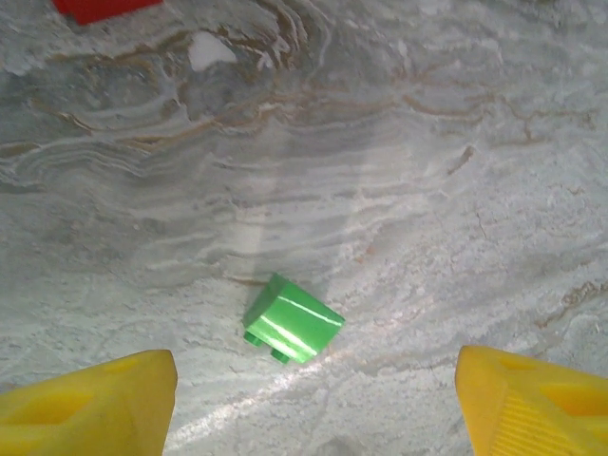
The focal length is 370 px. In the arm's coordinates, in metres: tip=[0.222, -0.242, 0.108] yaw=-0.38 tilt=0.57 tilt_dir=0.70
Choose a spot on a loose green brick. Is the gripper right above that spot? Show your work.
Loose green brick: at (293, 320)
Where the gripper would land: (267, 319)
Error right in the image ≈ 0.010 m
Error up in the image ≈ -0.001 m
Image right, in the arm's axes = (cos(yaw), sin(yaw)) = (cos(-0.38), sin(-0.38)) = (0.929, -0.371)
Image up, in the arm's axes = (-sin(yaw), cos(yaw)) = (0.371, 0.929)
Move = error right × image right + error up × image up = 0.010 × (0.929, -0.371) + (-0.001) × (0.371, 0.929) = (0.009, -0.005) m
Goal = tip + move = (0.222, -0.242) + (0.009, -0.005) = (0.231, -0.247) m
Distance to move = √(0.009² + (-0.005)²) = 0.010 m
Lined up (within 0.02 m)? 0.010 < 0.02, so yes
